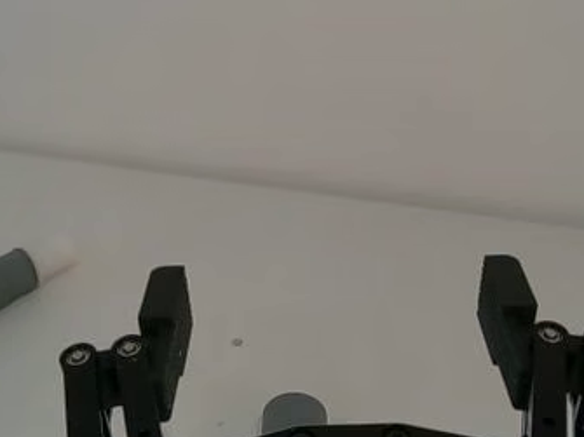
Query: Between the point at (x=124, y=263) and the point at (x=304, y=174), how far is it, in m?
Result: 0.148m
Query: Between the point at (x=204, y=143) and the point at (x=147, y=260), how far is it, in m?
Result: 0.119m
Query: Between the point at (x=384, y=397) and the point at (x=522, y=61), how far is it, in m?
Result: 0.218m
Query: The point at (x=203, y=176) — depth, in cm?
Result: 51.8cm
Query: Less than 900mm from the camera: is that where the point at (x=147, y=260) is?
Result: Yes
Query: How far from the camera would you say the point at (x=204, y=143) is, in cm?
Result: 50.1cm
